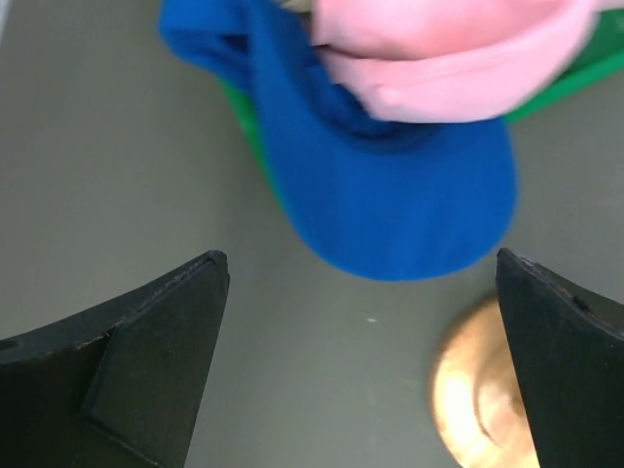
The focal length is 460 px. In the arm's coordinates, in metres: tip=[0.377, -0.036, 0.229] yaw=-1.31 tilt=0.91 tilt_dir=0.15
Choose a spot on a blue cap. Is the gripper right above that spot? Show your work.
Blue cap: pixel (391, 200)
Where the gripper would land: (339, 245)
Offset right in the picture: about 0.033 m
Offset up in the picture: about 0.023 m
Picture right, in the arm's axes = (cos(yaw), sin(yaw)) = (cos(-1.31), sin(-1.31)) = (0.258, -0.966)
Picture up, in the arm's axes = (-sin(yaw), cos(yaw)) = (0.966, 0.258)
Move = offset right * picture right + offset up * picture up = 0.033 * (0.258, -0.966) + 0.023 * (0.966, 0.258) = (0.031, -0.026) m
New position = tip + move = (0.377, -0.036) + (0.031, -0.026) = (0.408, -0.062) m
Distance to move = sqrt(0.031^2 + (-0.026)^2) = 0.040 m
Lined up (within 0.02 m)? 0.040 >= 0.02, so no
